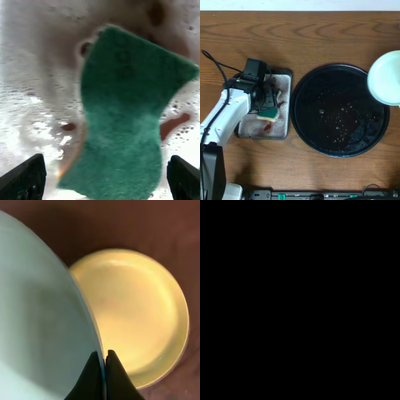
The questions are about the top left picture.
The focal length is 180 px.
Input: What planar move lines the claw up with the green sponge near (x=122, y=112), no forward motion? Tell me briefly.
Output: Translate 11 mm right and 15 mm up.
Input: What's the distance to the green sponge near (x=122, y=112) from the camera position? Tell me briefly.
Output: Around 115 mm.
